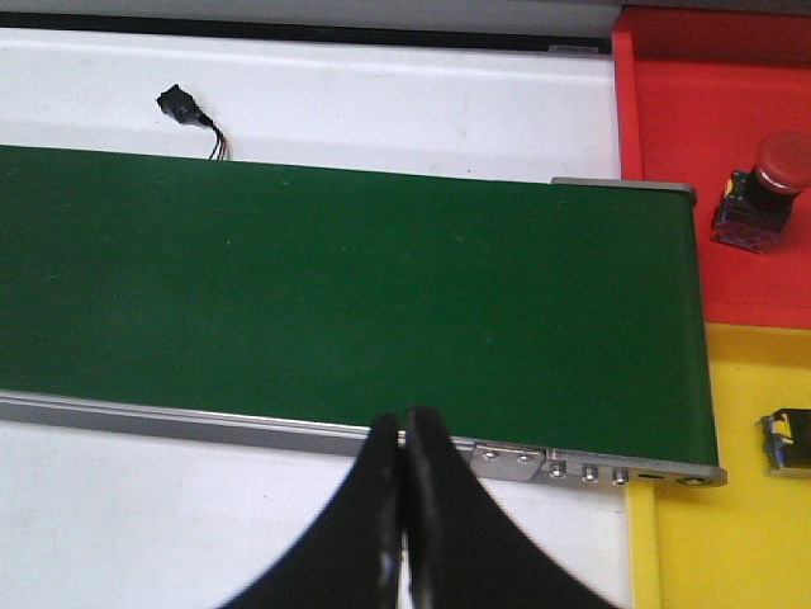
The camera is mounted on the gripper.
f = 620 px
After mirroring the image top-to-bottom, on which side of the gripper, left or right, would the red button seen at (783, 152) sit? right
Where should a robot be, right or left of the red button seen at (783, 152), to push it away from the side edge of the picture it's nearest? right
